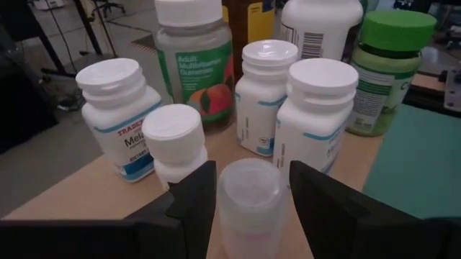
Prompt: Is it wrong to say the white cap at (180, 13) isn't to the left of the small white bottle at (269, 55)? Answer in JSON.
Response: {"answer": "yes"}

Prompt: If you packed items into a bag while scanning the picture left to right, would the white cap at (180, 13) go in after the small white bottle at (269, 55)? Answer in JSON.
Response: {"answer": "no"}

